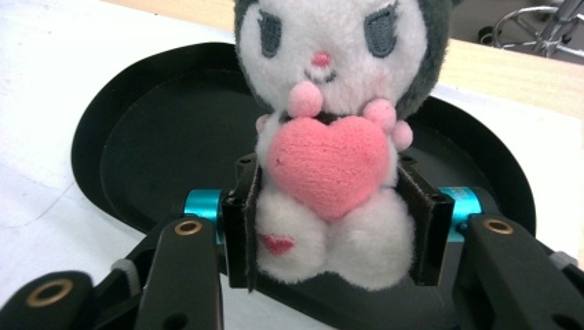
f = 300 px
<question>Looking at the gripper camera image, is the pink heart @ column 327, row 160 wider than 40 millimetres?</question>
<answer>Nope</answer>
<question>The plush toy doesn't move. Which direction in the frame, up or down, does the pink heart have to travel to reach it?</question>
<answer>up</answer>
